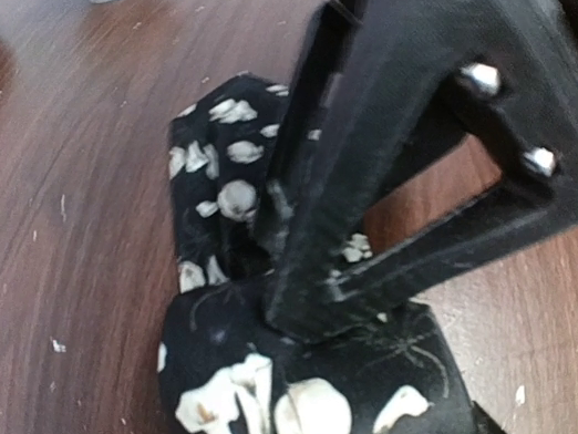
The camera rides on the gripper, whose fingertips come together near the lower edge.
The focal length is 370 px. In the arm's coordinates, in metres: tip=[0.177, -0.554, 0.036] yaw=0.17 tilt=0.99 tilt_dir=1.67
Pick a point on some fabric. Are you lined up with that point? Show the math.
Fabric: pixel (365, 407)
Going straight down, the gripper lands at: (341, 421)
Error right in the image ≈ 0.002 m
Error up in the image ≈ 0.002 m
Image right, in the arm's axes = (cos(yaw), sin(yaw)) = (cos(0.17), sin(0.17)) = (0.986, 0.169)
Image up, in the arm's axes = (-sin(yaw), cos(yaw)) = (-0.169, 0.986)
Move = error right · image right + error up · image up = 0.002 · (0.986, 0.169) + 0.002 · (-0.169, 0.986) = (0.002, 0.002) m
New position = tip + move = (0.177, -0.554) + (0.002, 0.002) = (0.179, -0.552) m
Length of the move = √(0.002² + 0.002²) = 0.003 m
Lined up (within 0.02 m)? 0.003 < 0.02, so yes
